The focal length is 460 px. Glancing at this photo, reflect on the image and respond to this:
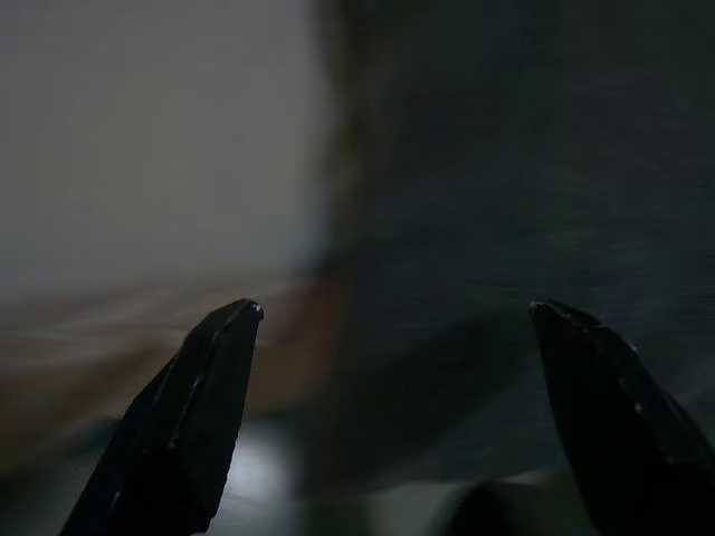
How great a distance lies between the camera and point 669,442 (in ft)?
0.223

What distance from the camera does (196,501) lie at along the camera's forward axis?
77 mm

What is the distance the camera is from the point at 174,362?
8.2 cm

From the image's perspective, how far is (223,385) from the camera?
0.287 ft

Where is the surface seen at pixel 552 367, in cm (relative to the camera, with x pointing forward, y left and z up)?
(10.0, -4.1, -2.2)

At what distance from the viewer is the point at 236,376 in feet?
0.316

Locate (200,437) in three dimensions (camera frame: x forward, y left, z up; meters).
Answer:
(0.076, 0.027, -0.028)

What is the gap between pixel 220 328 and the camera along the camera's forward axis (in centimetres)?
9.0

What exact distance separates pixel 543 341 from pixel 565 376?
13 mm

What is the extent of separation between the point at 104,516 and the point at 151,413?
0.015m

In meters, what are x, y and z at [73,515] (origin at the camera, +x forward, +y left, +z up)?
(0.063, 0.039, -0.034)

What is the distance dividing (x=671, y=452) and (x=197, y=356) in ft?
0.252

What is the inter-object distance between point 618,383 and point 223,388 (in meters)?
0.070

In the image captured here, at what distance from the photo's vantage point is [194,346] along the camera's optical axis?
0.086 m

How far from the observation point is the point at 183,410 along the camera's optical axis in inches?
2.87

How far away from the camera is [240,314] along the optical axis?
9.9 centimetres

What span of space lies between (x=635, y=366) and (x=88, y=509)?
8.8cm
